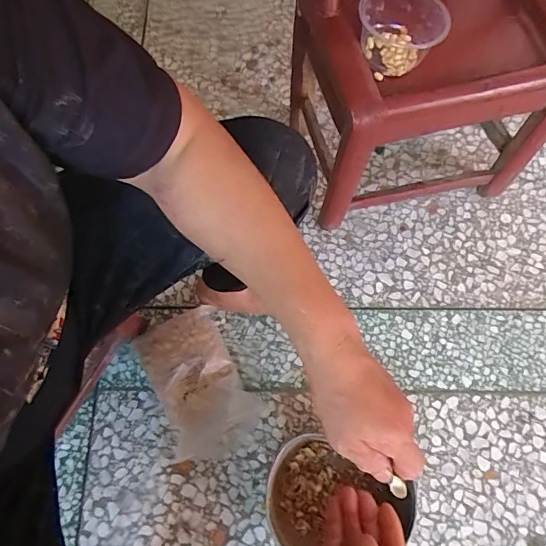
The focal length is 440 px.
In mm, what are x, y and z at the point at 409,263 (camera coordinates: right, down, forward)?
(258, -17, 841)

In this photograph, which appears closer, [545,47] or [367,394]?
[367,394]

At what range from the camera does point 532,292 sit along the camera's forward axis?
818 mm

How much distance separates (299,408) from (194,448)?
185mm

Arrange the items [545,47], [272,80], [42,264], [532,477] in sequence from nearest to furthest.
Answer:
1. [42,264]
2. [545,47]
3. [532,477]
4. [272,80]

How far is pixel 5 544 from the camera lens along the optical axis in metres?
0.38

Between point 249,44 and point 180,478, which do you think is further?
point 249,44

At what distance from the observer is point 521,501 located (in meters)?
0.70

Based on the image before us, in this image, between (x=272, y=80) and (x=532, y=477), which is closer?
(x=532, y=477)

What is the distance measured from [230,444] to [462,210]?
621 millimetres

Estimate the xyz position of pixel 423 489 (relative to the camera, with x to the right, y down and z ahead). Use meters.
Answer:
(0.240, 0.346, 0.709)

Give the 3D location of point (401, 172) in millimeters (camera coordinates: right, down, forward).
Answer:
(264, -207, 910)

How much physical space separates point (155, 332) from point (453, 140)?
28.30 inches

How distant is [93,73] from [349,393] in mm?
269

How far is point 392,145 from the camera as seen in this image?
3.046 ft

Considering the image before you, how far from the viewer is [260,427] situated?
74.1 centimetres

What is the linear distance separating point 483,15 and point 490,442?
670 mm

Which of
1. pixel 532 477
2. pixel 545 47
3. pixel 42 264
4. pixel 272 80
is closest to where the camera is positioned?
pixel 42 264

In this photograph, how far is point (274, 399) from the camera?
2.487ft

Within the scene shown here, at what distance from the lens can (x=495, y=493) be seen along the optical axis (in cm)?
70.4

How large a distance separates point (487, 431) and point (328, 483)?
28.2 cm

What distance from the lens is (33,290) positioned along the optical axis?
0.984 feet

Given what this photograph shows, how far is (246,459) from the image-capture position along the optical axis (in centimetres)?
72.4
